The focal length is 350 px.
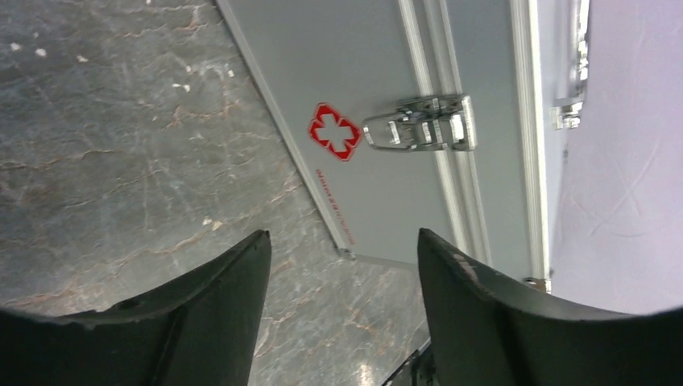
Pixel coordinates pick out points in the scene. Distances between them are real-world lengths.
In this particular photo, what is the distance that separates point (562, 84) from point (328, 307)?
9.37 inches

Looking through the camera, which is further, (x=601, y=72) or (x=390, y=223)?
(x=601, y=72)

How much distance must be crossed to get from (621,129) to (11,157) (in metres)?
0.79

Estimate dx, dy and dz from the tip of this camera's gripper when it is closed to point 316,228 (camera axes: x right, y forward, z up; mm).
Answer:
(-23, 130, -9)

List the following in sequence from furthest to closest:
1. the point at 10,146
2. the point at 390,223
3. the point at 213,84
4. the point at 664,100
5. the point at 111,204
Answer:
1. the point at 664,100
2. the point at 390,223
3. the point at 213,84
4. the point at 111,204
5. the point at 10,146

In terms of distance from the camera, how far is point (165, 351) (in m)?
0.06

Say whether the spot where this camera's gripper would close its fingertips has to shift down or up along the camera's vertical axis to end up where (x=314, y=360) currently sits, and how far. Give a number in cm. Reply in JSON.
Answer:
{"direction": "down", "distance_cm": 11.8}

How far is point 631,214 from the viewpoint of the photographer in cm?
61.6

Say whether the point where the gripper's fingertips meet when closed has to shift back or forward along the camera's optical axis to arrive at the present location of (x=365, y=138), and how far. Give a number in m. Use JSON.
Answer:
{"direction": "forward", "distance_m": 0.056}

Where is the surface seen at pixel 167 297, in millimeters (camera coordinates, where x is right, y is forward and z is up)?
(-41, 79, -24)

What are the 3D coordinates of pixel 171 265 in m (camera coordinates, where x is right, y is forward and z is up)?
(-0.093, 0.184, -0.038)

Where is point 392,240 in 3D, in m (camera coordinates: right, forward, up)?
(0.033, 0.253, -0.033)

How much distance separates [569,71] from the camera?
22.0cm

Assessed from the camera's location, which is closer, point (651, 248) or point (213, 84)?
point (213, 84)

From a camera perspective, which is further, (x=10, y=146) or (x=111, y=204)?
(x=111, y=204)

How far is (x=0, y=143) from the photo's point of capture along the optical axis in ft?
0.42

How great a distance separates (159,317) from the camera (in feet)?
0.21

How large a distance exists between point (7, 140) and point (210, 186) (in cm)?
8.7

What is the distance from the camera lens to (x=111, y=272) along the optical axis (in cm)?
16.0

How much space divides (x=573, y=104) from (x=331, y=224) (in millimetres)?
185

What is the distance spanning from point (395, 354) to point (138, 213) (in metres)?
0.34

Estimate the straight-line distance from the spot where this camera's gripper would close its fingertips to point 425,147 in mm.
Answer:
70

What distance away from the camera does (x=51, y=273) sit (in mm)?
142

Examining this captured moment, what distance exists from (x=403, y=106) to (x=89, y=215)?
6.07 inches

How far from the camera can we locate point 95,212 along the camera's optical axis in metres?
0.15

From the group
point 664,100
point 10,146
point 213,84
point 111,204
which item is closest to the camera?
point 10,146

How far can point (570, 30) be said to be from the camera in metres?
0.21
